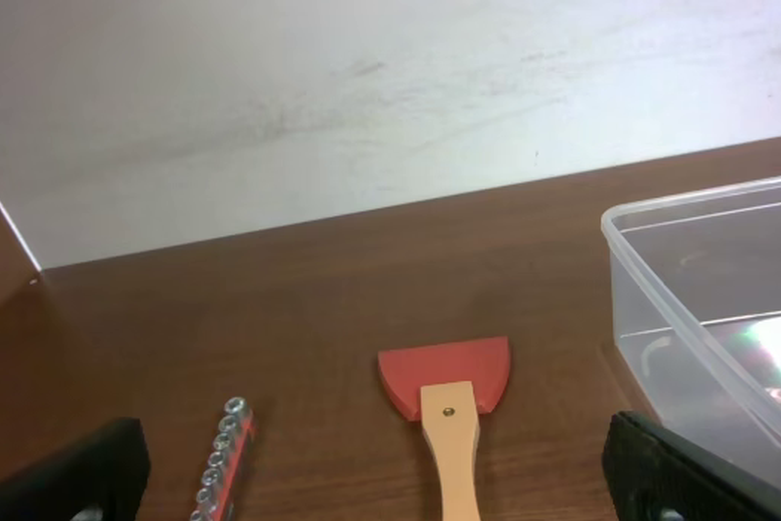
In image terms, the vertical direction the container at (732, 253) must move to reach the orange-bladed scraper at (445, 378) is down.
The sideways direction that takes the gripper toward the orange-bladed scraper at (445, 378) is right.
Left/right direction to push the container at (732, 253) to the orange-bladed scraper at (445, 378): left.
